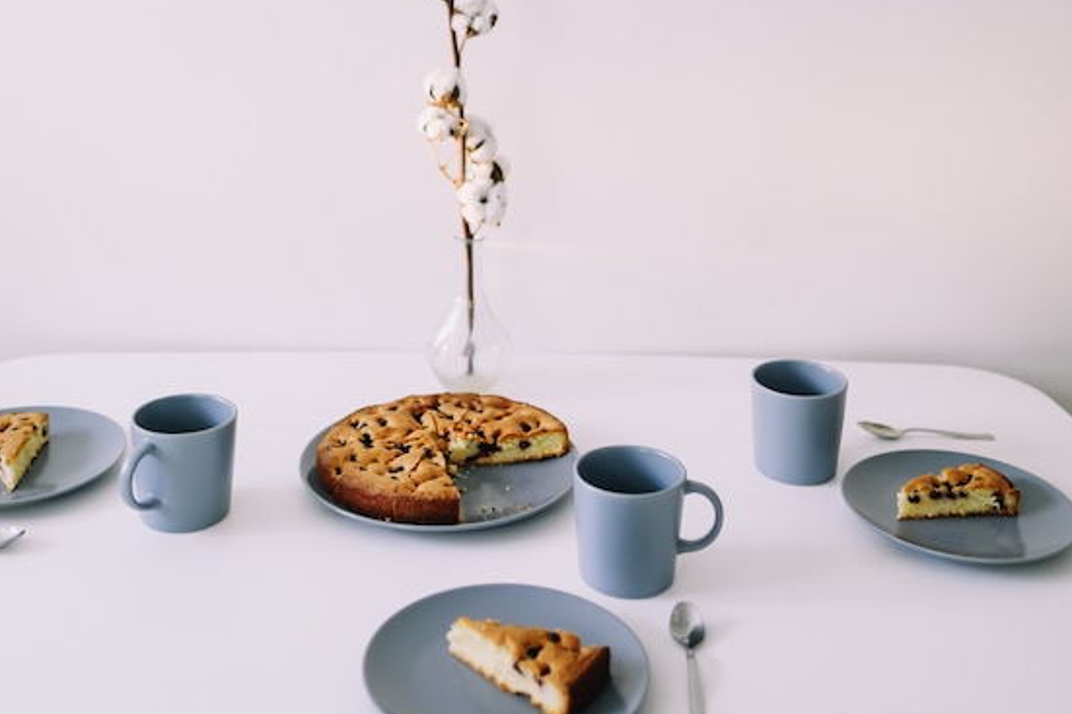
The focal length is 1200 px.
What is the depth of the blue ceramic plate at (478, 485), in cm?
114.2
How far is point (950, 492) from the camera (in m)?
1.08
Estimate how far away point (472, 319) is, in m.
1.40
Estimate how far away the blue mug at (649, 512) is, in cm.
96.4
